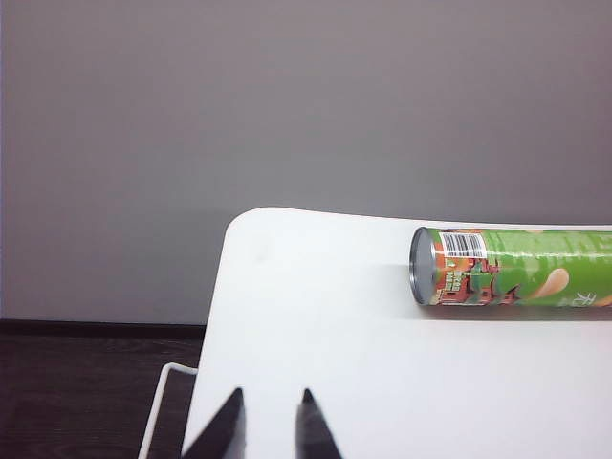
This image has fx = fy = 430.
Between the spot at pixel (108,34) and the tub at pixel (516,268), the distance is 0.67 m.
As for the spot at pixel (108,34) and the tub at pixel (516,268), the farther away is the spot at pixel (108,34).
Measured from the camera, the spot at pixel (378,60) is 0.70 m away.
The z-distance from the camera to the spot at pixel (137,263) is 1.02 m.
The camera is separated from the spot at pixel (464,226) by 0.49 m.
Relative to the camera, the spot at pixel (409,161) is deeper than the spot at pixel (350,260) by 0.40 m.
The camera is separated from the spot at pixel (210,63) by 0.70 m.
